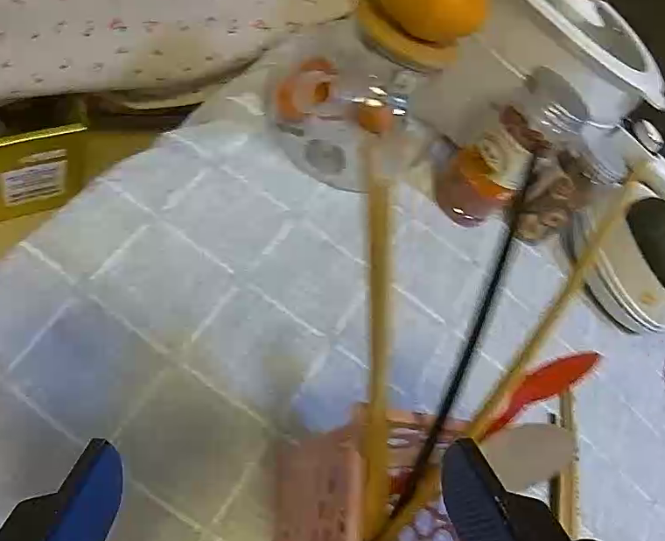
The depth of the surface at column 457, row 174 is 44.5 centimeters.
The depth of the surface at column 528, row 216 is 48.2 centimeters.
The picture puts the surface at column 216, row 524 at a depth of 26.3 centimeters.
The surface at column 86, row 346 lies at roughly 28.1 centimeters from the camera.
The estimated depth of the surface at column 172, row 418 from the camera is 28.3 centimeters.
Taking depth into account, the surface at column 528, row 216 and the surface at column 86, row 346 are 39.3 centimeters apart.
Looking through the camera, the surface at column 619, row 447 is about 42.9 centimeters away.
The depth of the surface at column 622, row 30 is 48.2 centimeters.
